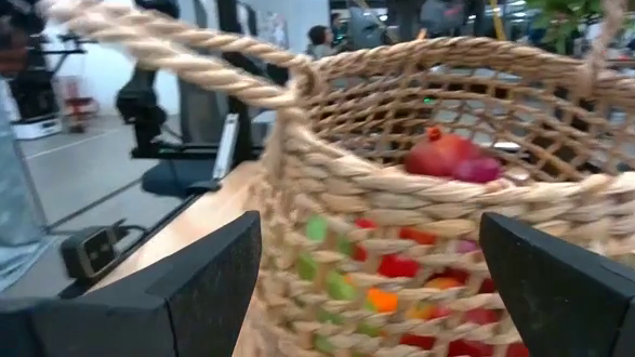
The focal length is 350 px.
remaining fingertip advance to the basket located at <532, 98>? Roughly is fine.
~25 cm
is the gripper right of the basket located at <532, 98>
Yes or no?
no
